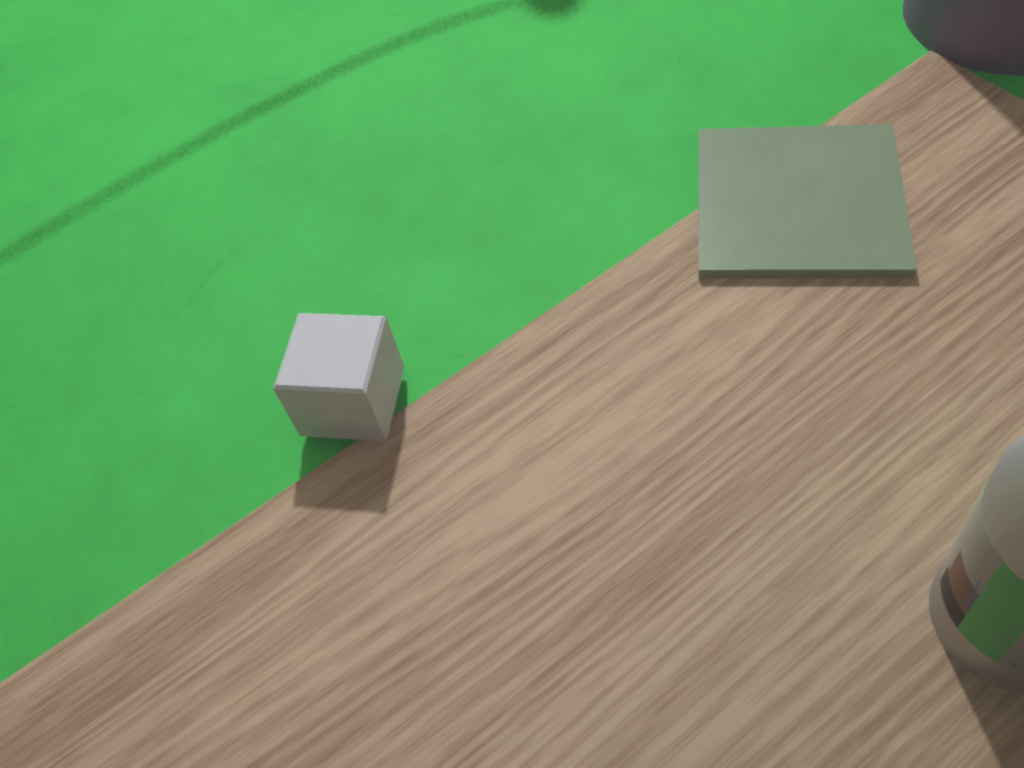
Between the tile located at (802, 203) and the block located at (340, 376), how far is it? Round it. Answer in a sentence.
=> The tile located at (802, 203) lies at a distance from the block located at (340, 376) of about 19 centimeters.
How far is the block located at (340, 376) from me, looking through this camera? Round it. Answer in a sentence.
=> The block located at (340, 376) is at a depth of 32 centimeters.
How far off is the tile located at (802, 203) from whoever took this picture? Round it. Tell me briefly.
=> The depth of the tile located at (802, 203) is 37 centimeters.
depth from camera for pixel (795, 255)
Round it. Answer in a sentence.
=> From where the picture was taken, pixel (795, 255) is about 36 centimeters away.
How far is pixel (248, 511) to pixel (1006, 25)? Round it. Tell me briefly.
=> The distance of pixel (248, 511) from pixel (1006, 25) is about 35 centimeters.
